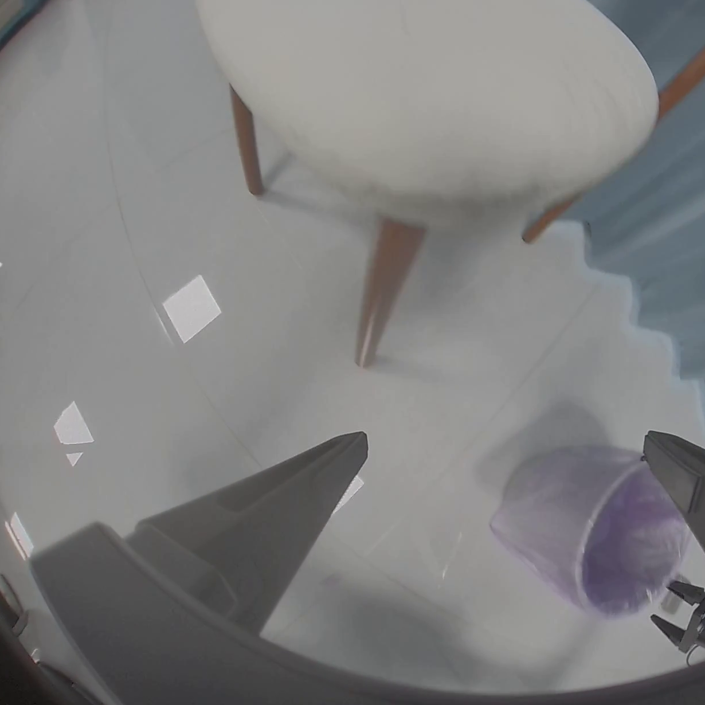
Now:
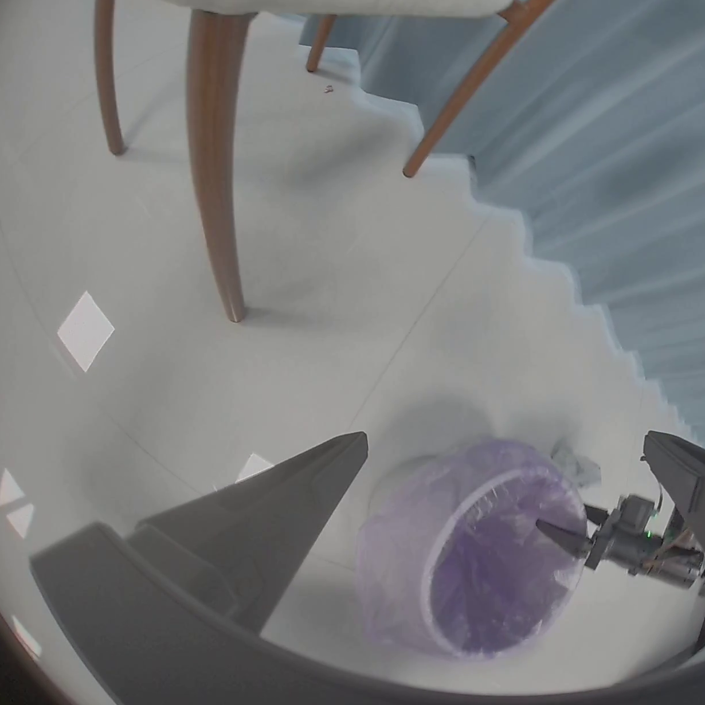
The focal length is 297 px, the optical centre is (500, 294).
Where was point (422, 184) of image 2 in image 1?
[539, 250]
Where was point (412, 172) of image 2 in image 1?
[532, 238]
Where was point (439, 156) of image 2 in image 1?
[556, 223]
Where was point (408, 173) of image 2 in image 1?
[527, 239]
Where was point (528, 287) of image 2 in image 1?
[629, 357]
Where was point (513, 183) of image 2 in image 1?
[627, 257]
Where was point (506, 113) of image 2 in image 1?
[626, 187]
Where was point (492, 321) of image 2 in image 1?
[590, 389]
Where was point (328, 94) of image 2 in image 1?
hidden
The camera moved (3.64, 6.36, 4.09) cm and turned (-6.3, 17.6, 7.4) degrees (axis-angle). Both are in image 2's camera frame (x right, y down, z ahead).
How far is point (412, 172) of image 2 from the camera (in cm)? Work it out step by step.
Same point in image 1: (532, 238)
Lens distortion: too large to triangulate
Estimated depth ≈ 57.3 cm
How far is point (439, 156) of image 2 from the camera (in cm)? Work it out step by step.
Same point in image 1: (556, 223)
Lens distortion: too large to triangulate
Estimated depth ≈ 66.0 cm
